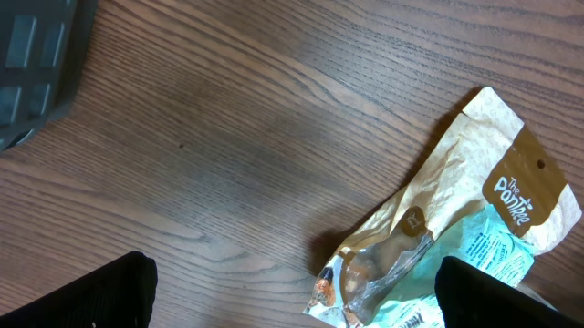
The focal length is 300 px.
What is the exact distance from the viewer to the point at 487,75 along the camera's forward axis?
0.723 ft

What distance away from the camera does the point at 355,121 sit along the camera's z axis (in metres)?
0.229

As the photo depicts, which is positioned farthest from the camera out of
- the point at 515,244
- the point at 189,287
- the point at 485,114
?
the point at 189,287

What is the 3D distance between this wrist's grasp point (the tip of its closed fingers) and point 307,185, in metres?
0.149

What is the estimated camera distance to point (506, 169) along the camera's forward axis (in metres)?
0.212

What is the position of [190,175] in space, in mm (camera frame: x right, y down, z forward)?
(-83, 9, 239)

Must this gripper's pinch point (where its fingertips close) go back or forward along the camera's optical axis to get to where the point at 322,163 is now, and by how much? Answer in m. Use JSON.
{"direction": "forward", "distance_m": 0.142}

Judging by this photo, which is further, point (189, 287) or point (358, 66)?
point (189, 287)

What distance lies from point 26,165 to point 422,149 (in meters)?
0.317

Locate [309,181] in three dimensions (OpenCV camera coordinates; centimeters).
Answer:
(1.4, 1.4, 24.2)

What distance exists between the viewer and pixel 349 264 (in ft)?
0.761

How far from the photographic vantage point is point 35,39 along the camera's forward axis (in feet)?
0.520

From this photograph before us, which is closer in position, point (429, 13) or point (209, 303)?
point (429, 13)

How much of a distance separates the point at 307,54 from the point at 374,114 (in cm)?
6.8

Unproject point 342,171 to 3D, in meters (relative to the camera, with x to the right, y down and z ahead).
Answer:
(0.040, 0.006, 0.240)

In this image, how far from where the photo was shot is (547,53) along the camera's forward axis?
0.217 m

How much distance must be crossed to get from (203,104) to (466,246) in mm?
211

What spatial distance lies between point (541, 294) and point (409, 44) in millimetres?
266

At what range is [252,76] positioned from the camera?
0.219 meters

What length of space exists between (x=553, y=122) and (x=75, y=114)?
0.372 m

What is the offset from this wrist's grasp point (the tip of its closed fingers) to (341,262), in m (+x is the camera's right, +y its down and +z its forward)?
(0.039, 0.044, 0.138)

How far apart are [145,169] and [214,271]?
0.355 feet

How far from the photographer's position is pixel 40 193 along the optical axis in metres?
0.242

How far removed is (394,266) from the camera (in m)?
0.223

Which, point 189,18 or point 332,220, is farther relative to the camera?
point 332,220

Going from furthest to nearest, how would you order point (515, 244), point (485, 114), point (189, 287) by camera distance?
point (189, 287)
point (485, 114)
point (515, 244)

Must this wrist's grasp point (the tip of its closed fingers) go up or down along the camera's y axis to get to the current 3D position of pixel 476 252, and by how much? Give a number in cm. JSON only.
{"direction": "down", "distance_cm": 2.5}
